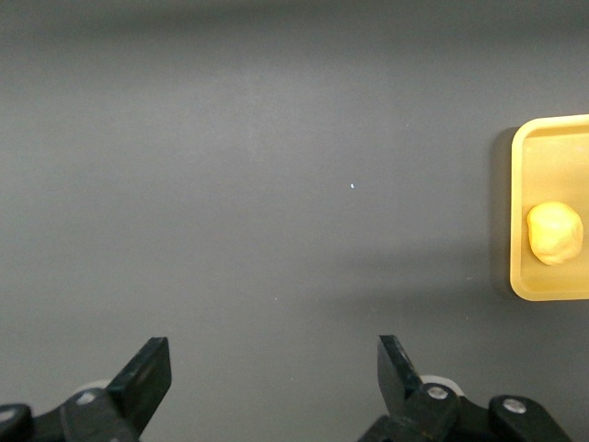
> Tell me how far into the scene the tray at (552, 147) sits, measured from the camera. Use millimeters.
514 millimeters
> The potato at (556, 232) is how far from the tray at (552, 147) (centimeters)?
12.9 centimeters
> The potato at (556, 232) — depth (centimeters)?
48.0 centimeters
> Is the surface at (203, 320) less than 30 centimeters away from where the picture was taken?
No
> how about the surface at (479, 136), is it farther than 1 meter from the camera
No
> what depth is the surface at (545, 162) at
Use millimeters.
518 millimeters
